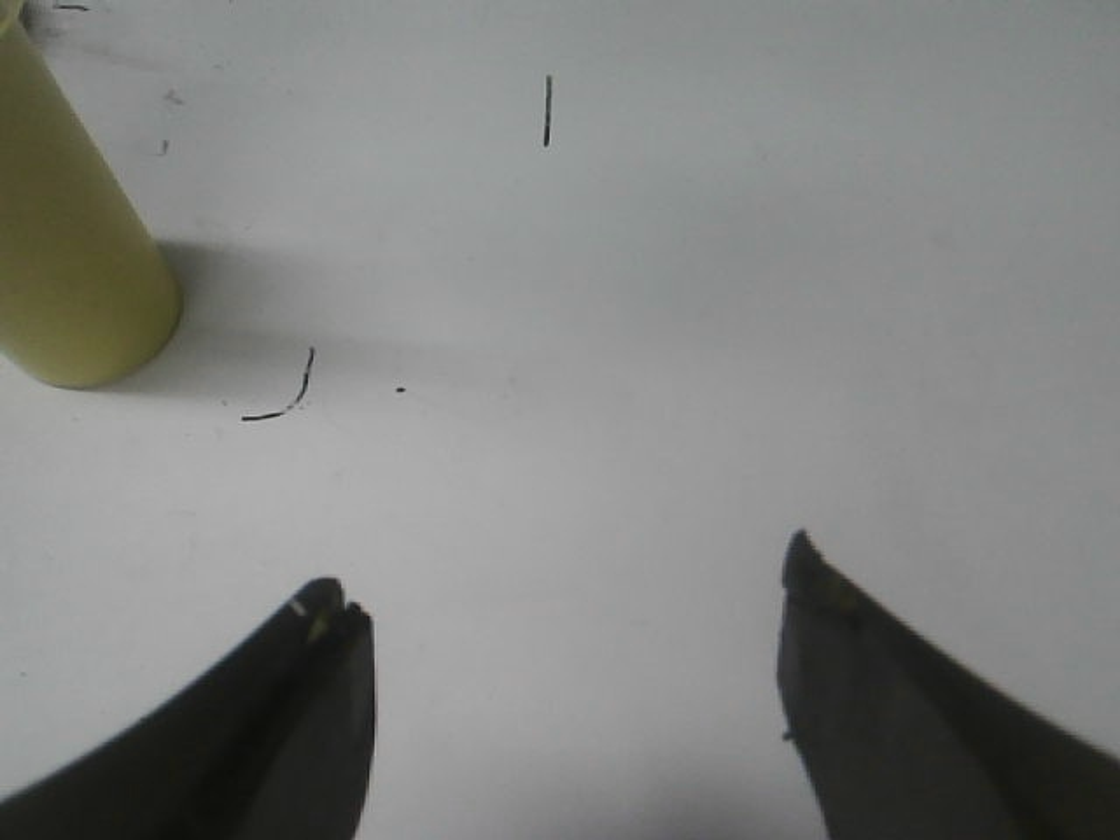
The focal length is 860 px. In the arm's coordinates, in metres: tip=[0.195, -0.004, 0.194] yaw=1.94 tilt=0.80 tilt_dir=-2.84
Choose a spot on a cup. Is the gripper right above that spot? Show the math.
Cup: pixel (91, 301)
Going straight down, the gripper lands at: (537, 734)
Error right in the picture ≈ -0.140 m
Error up in the picture ≈ 0.125 m
Picture right, in the arm's axes = (cos(yaw), sin(yaw)) = (cos(1.94), sin(1.94)) = (-0.361, 0.933)
Picture up, in the arm's axes = (-sin(yaw), cos(yaw)) = (-0.933, -0.361)
Move = error right * picture right + error up * picture up = -0.140 * (-0.361, 0.933) + 0.125 * (-0.933, -0.361) = (-0.066, -0.176) m
New position = tip + move = (0.195, -0.004) + (-0.066, -0.176) = (0.129, -0.180) m
Distance to move = sqrt((-0.066)^2 + (-0.176)^2) = 0.188 m
Lined up (within 0.02 m)? 0.188 >= 0.02, so no
